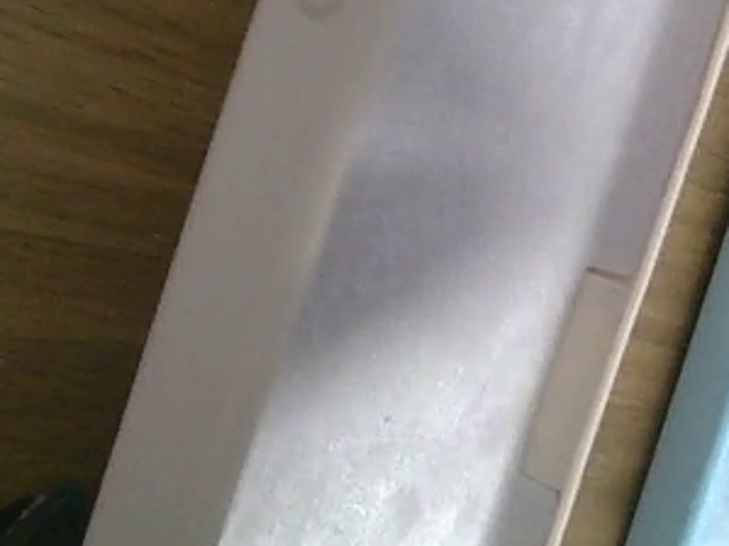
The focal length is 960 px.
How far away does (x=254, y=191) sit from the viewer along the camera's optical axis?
0.087m

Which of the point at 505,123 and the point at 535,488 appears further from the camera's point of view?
the point at 535,488

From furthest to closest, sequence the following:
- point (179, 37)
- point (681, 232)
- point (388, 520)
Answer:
point (681, 232), point (388, 520), point (179, 37)

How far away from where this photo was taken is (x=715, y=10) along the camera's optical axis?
12.4cm

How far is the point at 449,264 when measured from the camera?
11.0 cm

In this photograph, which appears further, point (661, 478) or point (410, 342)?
point (661, 478)

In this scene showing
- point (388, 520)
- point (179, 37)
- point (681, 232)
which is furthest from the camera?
point (681, 232)

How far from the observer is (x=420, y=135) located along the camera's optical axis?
0.333ft

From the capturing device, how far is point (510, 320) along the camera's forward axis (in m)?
0.119

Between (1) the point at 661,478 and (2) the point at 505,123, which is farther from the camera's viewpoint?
(1) the point at 661,478

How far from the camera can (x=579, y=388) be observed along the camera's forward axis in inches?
5.06

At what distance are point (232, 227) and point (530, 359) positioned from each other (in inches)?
2.05

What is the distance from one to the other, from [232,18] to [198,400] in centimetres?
3.8

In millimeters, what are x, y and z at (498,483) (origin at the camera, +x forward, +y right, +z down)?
(127, 18, 28)

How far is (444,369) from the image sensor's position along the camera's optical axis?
114 mm

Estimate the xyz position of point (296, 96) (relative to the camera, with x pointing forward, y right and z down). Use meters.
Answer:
(0.086, -0.006, -0.016)

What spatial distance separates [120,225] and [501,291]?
1.83 inches

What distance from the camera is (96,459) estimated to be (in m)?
0.100

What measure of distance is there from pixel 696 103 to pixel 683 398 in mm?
50

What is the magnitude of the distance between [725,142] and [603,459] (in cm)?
5.3

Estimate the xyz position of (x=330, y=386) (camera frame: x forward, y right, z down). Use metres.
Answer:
(0.104, -0.003, 0.012)

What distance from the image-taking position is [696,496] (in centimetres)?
14.8
